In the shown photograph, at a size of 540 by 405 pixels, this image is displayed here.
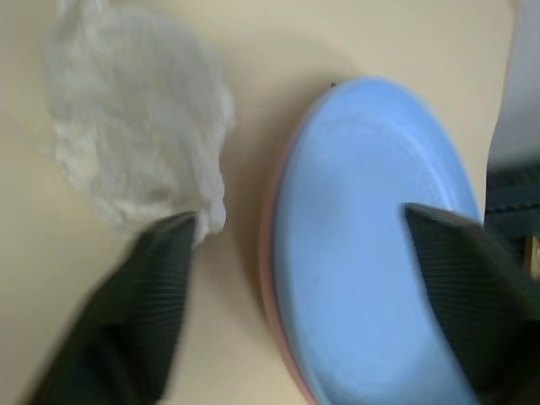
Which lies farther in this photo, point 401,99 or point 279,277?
point 401,99

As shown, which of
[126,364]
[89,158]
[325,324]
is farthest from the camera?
[325,324]

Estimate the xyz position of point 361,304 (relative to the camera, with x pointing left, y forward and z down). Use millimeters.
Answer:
(-52, 179, 55)

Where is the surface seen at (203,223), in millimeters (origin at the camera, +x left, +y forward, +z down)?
(21, 115, 7)

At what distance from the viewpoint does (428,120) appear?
0.230 meters

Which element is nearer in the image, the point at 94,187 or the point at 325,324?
the point at 94,187

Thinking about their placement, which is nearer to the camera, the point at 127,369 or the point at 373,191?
the point at 127,369

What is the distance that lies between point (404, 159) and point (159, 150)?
18.0 cm

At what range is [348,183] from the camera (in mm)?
193

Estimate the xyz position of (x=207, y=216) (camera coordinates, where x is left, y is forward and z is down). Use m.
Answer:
(0.020, 0.115, 0.005)

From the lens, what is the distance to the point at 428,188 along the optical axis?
240 millimetres

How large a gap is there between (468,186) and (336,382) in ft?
0.586

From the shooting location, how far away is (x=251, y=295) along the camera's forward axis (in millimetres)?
140

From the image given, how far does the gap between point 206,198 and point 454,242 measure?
74 mm

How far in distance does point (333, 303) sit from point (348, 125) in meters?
0.102

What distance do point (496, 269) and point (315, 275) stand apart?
10.1 cm

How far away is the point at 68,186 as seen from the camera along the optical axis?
0.119 meters

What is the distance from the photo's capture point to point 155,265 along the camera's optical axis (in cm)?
6.9

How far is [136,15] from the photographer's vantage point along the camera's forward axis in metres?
0.093

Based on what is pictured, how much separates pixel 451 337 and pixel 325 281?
0.088 m

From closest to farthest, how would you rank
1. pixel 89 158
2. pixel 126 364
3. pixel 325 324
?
pixel 126 364 < pixel 89 158 < pixel 325 324

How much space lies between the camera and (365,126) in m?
0.207
